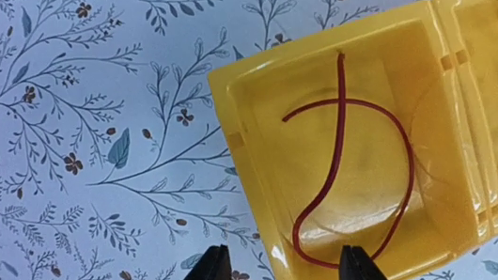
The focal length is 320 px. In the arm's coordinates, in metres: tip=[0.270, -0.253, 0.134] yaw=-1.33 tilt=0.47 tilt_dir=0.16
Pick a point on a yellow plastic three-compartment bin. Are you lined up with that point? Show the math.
Yellow plastic three-compartment bin: pixel (461, 51)
Spot straight below the gripper: (281, 208)
Offset right in the picture: about 0.094 m
Offset up in the picture: about 0.077 m
Picture right, in the arm's axes = (cos(yaw), sin(yaw)) = (cos(-1.33), sin(-1.33)) = (0.238, -0.971)
Picture up, in the arm's axes = (-sin(yaw), cos(yaw)) = (0.971, 0.238)
Move = offset right * picture right + offset up * picture up = 0.094 * (0.238, -0.971) + 0.077 * (0.971, 0.238) = (0.097, -0.073) m
Goal = tip + move = (0.270, -0.253) + (0.097, -0.073) = (0.367, -0.326) m
Length of the move = sqrt(0.097^2 + (-0.073)^2) = 0.121 m
Lined up (within 0.02 m)? 0.121 >= 0.02, so no
